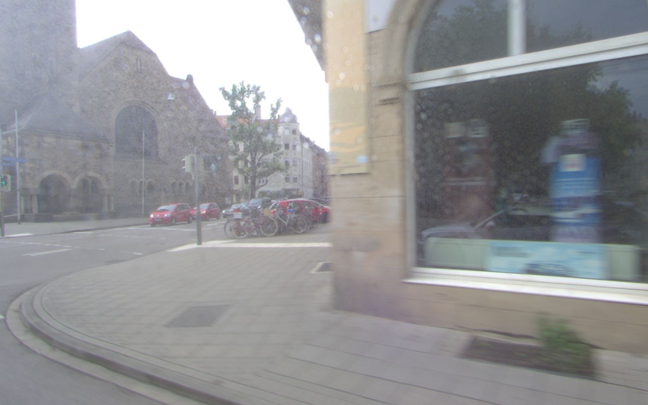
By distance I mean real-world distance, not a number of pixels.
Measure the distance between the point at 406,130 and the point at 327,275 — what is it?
312cm

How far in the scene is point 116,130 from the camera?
46417mm

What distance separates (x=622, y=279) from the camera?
375cm

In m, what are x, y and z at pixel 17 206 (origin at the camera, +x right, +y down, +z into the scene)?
(-26.31, 0.33, 36.73)

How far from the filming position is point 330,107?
16.1ft

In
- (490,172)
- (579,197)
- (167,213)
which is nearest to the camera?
(579,197)

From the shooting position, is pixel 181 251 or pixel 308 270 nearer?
pixel 308 270

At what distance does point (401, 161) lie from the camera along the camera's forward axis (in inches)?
176

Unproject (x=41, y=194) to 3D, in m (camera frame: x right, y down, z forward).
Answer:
(-25.99, -0.64, 39.31)

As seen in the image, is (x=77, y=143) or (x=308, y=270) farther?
(x=77, y=143)

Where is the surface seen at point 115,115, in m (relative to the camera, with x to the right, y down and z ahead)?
(-22.61, -9.09, 46.28)

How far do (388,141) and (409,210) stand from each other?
2.58 feet

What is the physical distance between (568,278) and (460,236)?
1.22 m

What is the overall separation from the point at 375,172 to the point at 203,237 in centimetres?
1449

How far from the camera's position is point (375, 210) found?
4649 mm

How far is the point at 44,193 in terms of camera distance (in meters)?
39.5

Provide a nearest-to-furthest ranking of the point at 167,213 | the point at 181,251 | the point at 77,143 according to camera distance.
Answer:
1. the point at 181,251
2. the point at 167,213
3. the point at 77,143

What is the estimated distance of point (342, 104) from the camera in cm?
483

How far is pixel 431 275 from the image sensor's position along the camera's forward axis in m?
4.46

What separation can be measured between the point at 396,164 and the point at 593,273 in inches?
84.9

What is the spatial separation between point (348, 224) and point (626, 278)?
9.15 ft

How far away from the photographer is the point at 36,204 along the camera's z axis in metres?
33.3

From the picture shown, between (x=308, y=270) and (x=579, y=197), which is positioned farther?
(x=308, y=270)
